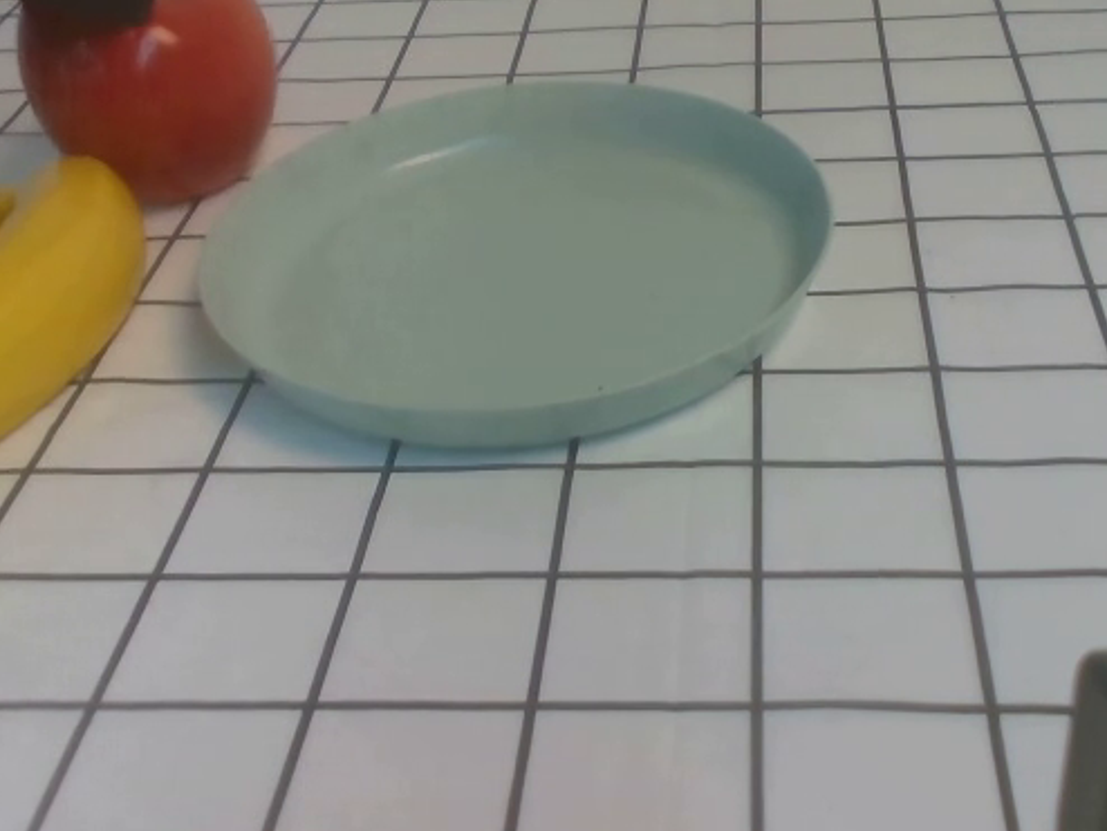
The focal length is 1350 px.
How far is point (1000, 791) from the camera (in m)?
0.266
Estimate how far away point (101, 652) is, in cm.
30.8
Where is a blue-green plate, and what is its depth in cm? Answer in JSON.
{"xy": [507, 251], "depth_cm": 42.5}
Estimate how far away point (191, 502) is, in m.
0.346
